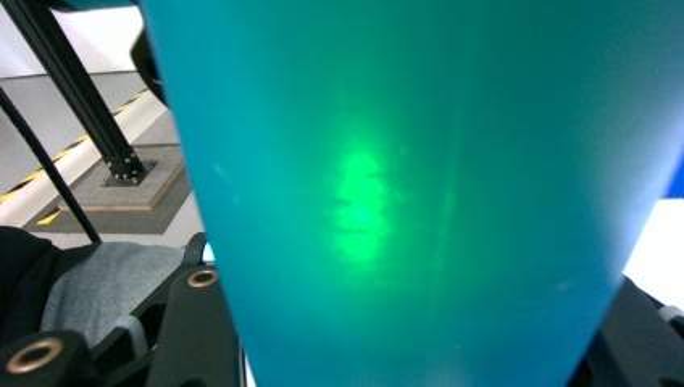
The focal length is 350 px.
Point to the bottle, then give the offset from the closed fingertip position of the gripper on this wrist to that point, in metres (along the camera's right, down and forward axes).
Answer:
(404,194), offset (-0.001, -0.006, -0.069)

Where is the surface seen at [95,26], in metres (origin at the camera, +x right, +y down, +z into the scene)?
(-1.916, -1.298, 2.713)

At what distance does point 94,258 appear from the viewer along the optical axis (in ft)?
1.075

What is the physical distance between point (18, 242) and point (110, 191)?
1.281m

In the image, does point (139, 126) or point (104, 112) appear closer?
point (104, 112)

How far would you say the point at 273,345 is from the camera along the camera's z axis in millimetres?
61

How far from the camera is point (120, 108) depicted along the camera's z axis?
198.0cm

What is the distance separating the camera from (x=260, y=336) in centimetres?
6.1

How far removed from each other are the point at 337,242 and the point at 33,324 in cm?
32.5

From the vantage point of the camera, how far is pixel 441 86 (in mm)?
38

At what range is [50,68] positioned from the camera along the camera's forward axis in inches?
45.90

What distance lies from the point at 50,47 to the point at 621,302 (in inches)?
61.00

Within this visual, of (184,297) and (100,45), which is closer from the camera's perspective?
(184,297)

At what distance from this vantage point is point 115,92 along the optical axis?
2470 millimetres

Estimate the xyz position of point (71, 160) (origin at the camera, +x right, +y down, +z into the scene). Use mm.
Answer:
(-1200, -144, 1547)

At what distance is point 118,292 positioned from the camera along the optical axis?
0.970ft

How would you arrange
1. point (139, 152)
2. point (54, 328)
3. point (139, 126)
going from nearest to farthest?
point (54, 328), point (139, 152), point (139, 126)

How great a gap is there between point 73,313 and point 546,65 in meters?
0.357
